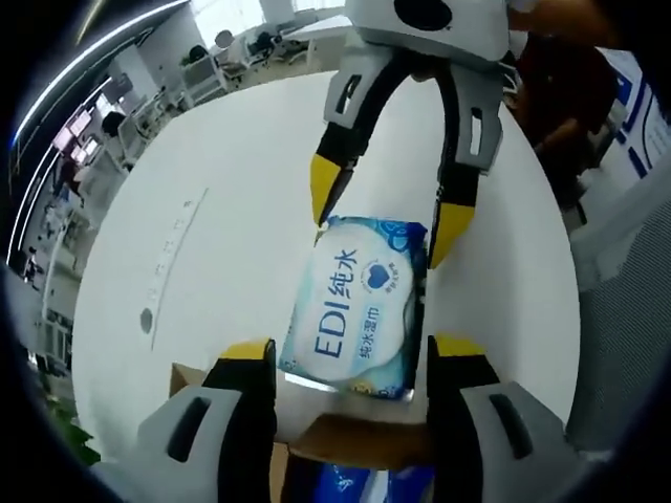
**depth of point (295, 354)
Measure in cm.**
13.7

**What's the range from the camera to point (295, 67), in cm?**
249.1

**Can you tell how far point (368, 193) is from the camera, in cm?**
26.3

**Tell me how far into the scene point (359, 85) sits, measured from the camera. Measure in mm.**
104

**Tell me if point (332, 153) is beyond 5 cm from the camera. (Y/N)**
Y

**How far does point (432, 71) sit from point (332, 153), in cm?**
8.3

